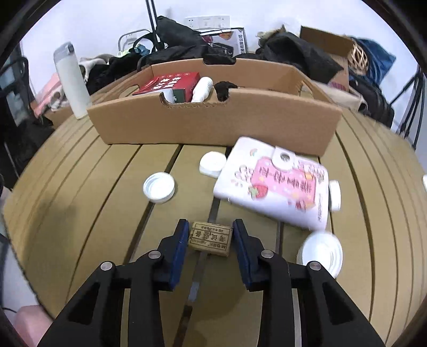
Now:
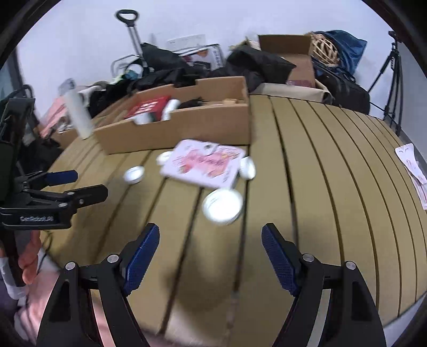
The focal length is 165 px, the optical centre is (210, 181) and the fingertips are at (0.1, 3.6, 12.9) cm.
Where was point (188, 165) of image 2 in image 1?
[263, 184]
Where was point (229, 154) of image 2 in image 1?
[314, 174]
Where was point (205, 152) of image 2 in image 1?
[283, 165]
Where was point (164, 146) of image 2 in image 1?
[201, 141]
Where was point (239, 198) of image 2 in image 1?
[340, 247]
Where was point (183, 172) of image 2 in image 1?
[256, 196]
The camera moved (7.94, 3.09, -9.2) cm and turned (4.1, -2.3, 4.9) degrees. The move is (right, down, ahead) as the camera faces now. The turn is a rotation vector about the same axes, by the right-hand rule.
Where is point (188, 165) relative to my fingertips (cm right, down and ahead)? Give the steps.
Match in image 1: (263, 184)
Lens distortion: small
With the camera's turn undone = (263, 184) rotated by (-4.1, 2.3, -4.9) degrees = (271, 191)
Shift in x = 271 - 188 = 83 px
Pixels from centre = 271 - 210 = 61 px
Depth = (focal length * move right - pixels from centre * move ahead) / shift = (165 * 7.94 - 61 * (-9.2)) / 83 = (1310.1 - (-561.2)) / 83 = 1871.3 / 83 = 22.5 cm
Right of the camera = (x - centre x) * depth / focal length = (188 - 210) * 22.5 / 165 = -3.0 cm
Down from the camera = (y - centre y) * depth / focal length = (165 - 181) * 22.5 / 165 = -2.2 cm
From the fingertips = (right, down, depth) - fingertips = (-3.0, -2.2, 22.5) - (0.1, 3.6, 12.9) = (-3.1, -5.8, 9.6) cm
Between the fingers? no
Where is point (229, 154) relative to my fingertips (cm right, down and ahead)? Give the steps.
Match in image 1: (314, 174)
Lens distortion: too large to triangulate
Depth: about 22.6 cm
Right of the camera = (x - centre x) * depth / focal length = (229 - 210) * 22.6 / 165 = 2.6 cm
Down from the camera = (y - centre y) * depth / focal length = (154 - 181) * 22.6 / 165 = -3.7 cm
From the fingertips = (right, down, depth) - fingertips = (2.6, -3.7, 22.6) - (0.1, 3.6, 12.9) = (2.5, -7.3, 9.7) cm
Between the fingers? no
